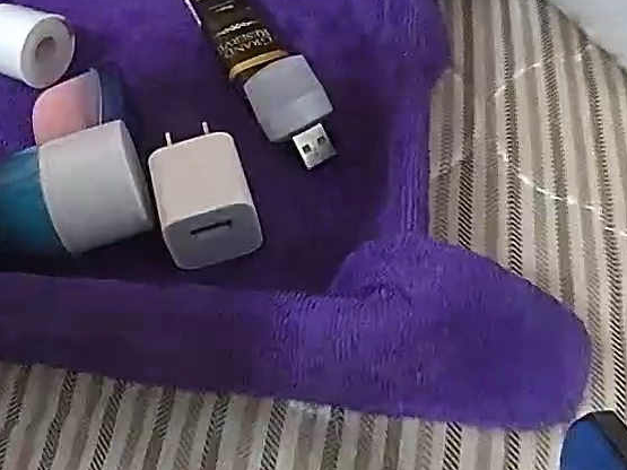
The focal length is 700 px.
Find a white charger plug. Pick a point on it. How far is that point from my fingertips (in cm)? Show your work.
Where the fingertips would meet: at (273, 404), depth ≈ 12.9 cm
White charger plug: at (198, 176), depth ≈ 19.9 cm
Forward = object depth - fingertip depth = 19.9 - 12.9 = 7.0 cm
Right of the fingertips ≈ -2.1 cm
Down from the fingertips ≈ -4.7 cm
Total distance = sqrt(forward^2 + right^2 + down^2) = sqrt(7.0^2 + (-2.1)^2 + (-4.7)^2) = 8.7 cm
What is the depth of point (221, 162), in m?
0.202
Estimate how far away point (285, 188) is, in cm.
22.4
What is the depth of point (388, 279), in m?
0.161
